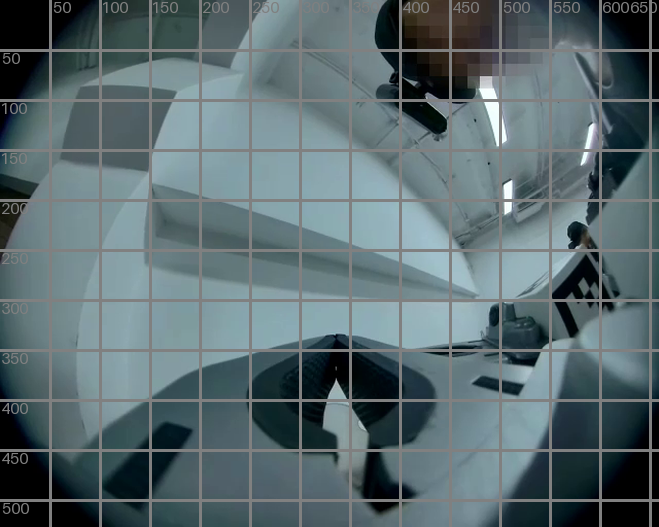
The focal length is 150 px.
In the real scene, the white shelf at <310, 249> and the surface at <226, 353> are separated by 41 cm, point to point.
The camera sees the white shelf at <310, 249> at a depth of 55 cm.
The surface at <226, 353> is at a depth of 31 cm.
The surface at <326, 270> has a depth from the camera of 62 cm.
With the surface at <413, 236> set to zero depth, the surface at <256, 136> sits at -52 cm.
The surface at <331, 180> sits 64 cm from the camera.
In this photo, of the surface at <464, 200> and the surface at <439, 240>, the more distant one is the surface at <464, 200>.
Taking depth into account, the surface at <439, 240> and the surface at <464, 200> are 162 cm apart.
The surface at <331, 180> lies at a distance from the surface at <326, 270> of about 39 cm.
